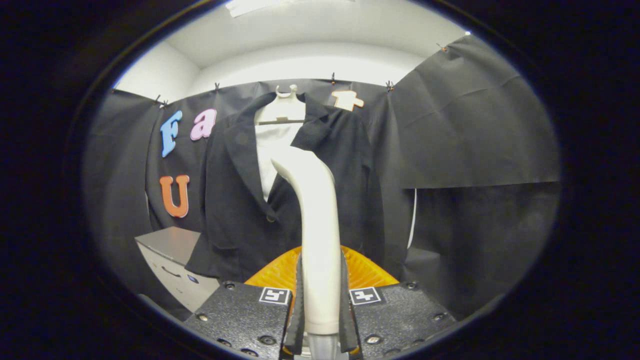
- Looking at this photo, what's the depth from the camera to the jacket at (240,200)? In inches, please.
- 11.2 inches
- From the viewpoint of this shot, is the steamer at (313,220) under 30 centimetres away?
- Yes
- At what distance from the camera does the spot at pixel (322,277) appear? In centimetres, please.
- 8.4 centimetres
